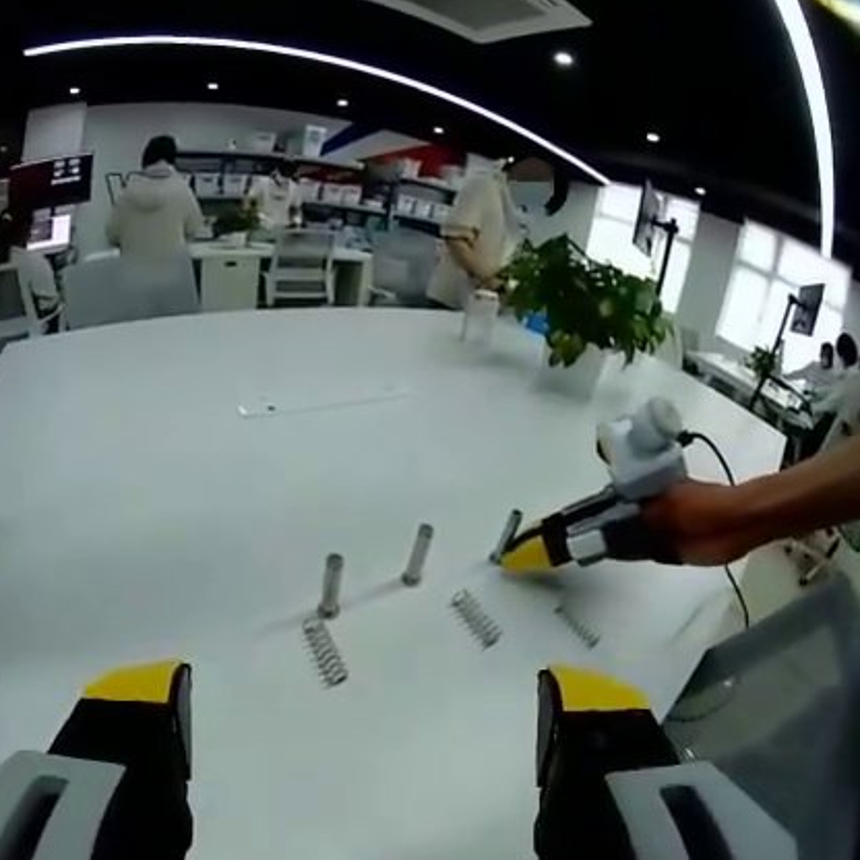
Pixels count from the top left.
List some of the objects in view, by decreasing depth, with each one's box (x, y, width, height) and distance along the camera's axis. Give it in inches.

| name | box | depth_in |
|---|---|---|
| white desk | [85, 242, 287, 64] | 121.8 |
| green potted plant | [213, 203, 47, 43] | 118.4 |
| gray chair | [265, 229, 72, 79] | 113.5 |
| black monitor | [633, 182, 29, 74] | 61.9 |
| gray chair | [62, 256, 139, 75] | 39.4 |
| green potted plant | [504, 236, 166, 159] | 29.2 |
| metal cylinder | [401, 523, 33, 64] | 14.1 |
| metal spring | [451, 589, 51, 60] | 13.6 |
| metal cylinder | [318, 554, 25, 64] | 11.5 |
| metal spring | [302, 618, 45, 70] | 11.3 |

